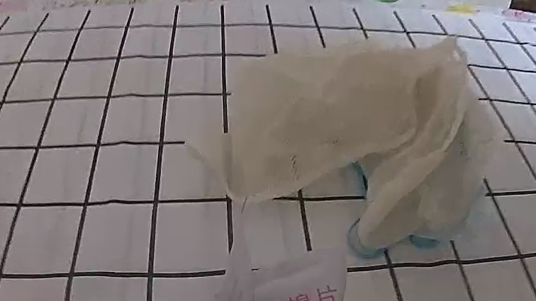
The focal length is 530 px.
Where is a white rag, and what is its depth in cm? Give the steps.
Pixel: (402, 113)
Opposite edges: (209, 167), (498, 129)
Apparent size = √((498 − 209)² + (167 − 129)²) = 291 px
Physical size ≈ 15.3 cm
Distance = focal length × physical size / apparent size = 530 × 15.3 / 291 = 27.9 cm
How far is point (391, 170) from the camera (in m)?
0.258
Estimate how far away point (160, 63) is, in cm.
36.4
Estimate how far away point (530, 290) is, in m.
0.251
